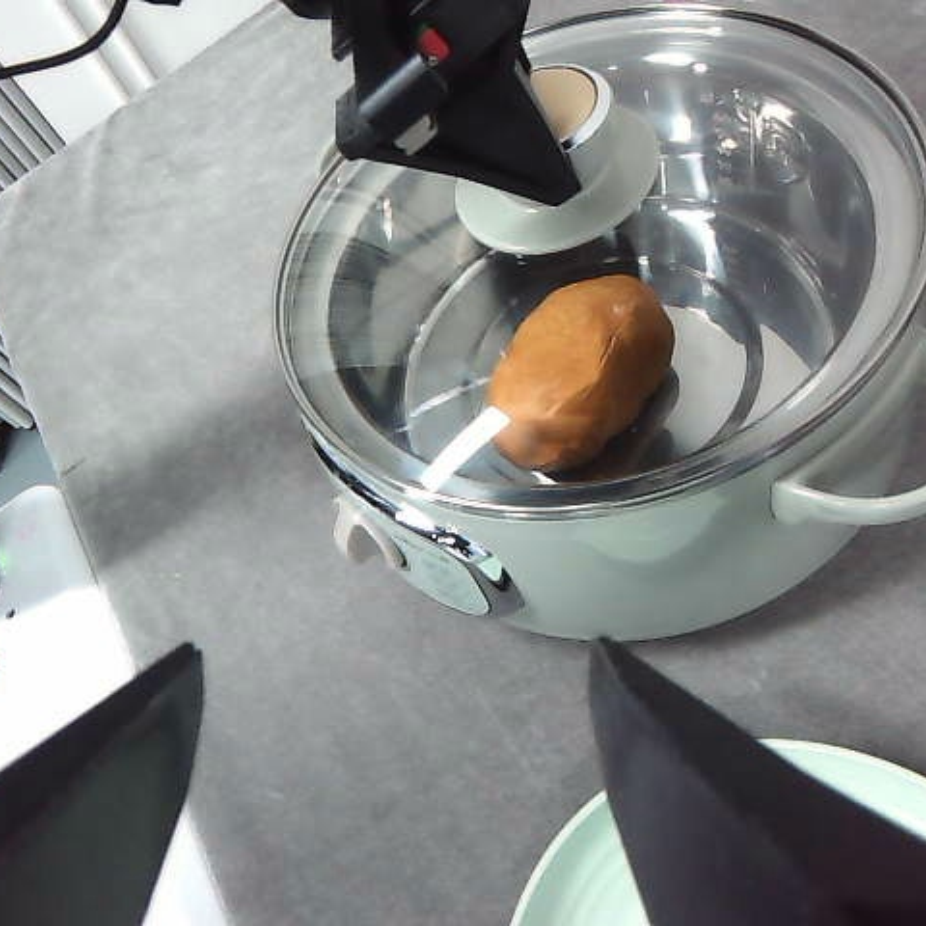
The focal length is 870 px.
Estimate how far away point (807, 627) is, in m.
0.359
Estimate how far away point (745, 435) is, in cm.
26.6
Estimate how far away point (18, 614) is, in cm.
50.7
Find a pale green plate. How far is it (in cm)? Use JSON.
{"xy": [579, 882], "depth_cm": 32.6}
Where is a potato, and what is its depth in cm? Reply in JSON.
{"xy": [579, 367], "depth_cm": 33.8}
